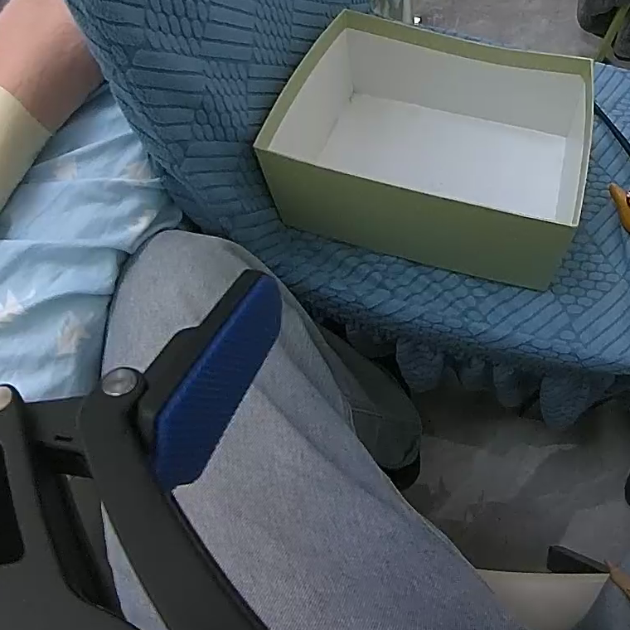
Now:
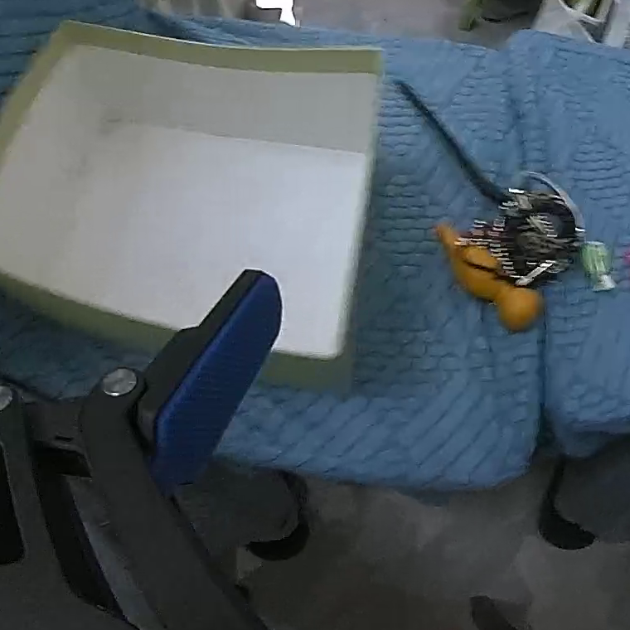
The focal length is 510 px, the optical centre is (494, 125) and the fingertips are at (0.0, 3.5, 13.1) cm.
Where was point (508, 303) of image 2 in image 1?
out of view
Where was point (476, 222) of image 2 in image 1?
out of view
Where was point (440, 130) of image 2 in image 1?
[610, 125]
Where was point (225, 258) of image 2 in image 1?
[458, 188]
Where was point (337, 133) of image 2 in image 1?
[547, 119]
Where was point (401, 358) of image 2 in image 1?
[579, 271]
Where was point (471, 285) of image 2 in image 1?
out of view
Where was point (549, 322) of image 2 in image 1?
out of view
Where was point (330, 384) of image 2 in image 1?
[534, 279]
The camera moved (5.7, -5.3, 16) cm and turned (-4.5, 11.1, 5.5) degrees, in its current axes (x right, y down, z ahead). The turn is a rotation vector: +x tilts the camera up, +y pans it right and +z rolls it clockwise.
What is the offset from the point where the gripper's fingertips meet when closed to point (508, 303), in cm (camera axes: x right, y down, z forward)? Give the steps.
Match in image 1: out of view, so can't triangulate
Estimated depth ≈ 30.2 cm
Right of the camera ≈ 0.8 cm
Down from the camera ≈ 11.1 cm
Offset = (right, down, depth) - fingertips = (0.8, 11.1, 30.2) - (0.0, 3.5, 13.1) = (0.8, 7.6, 17.1) cm
Is that point where the fingertips would close? no
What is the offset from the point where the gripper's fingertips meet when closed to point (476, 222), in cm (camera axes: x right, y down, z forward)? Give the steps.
Match in image 1: out of view, so can't triangulate
Estimated depth ≈ 35.2 cm
Right of the camera = (x - centre x) · depth / focal length = (476 - 494) · 35.2 / 510 = -1.2 cm
Down from the camera = (y - centre y) · depth / focal length = (222 - 125) · 35.2 / 510 = 6.7 cm
Offset = (right, down, depth) - fingertips = (-1.2, 6.7, 35.2) - (0.0, 3.5, 13.1) = (-1.2, 3.2, 22.1) cm
Is that point where the fingertips would close? no
